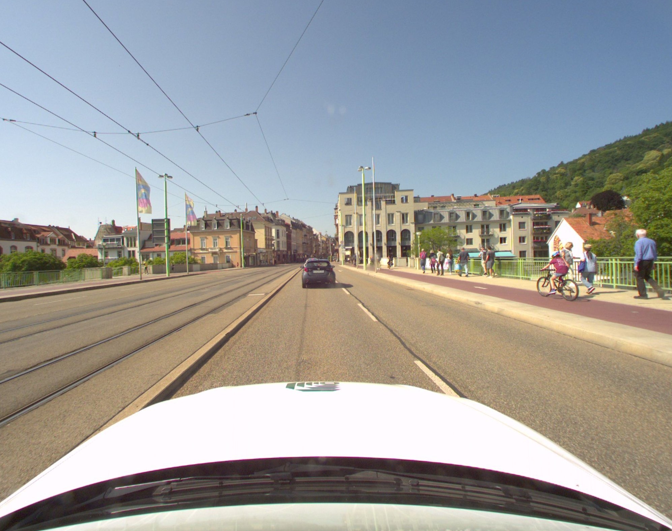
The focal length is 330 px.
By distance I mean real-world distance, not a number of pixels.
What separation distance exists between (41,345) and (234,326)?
11.0 ft

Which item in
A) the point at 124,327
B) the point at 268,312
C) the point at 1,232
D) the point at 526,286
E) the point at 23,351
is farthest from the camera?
the point at 1,232

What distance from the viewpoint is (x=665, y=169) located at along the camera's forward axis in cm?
3477

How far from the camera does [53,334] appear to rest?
246 inches

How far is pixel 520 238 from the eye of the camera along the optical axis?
66.2 metres

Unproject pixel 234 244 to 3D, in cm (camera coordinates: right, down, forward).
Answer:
(-2193, -445, 6827)

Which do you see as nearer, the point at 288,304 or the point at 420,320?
the point at 420,320

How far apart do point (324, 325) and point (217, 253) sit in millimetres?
66436

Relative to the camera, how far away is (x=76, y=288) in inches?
767

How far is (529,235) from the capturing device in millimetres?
66285

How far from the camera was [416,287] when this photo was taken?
51.9ft

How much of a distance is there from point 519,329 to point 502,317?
1.42m

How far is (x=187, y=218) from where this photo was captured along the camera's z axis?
38.7 m

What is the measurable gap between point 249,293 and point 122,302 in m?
4.83

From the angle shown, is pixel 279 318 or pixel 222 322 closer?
pixel 222 322

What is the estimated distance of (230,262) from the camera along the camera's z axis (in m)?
68.1

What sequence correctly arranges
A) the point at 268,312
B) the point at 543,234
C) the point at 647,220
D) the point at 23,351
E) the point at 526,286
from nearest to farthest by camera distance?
the point at 23,351
the point at 268,312
the point at 526,286
the point at 647,220
the point at 543,234

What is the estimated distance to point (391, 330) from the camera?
6.91 m

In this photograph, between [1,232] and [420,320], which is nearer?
[420,320]

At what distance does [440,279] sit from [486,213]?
197 feet

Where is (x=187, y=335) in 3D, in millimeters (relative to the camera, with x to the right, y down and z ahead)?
(-2861, 1317, 6087)

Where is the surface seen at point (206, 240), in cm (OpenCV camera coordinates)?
(-2838, -535, 6859)

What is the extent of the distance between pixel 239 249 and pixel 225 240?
3.76m
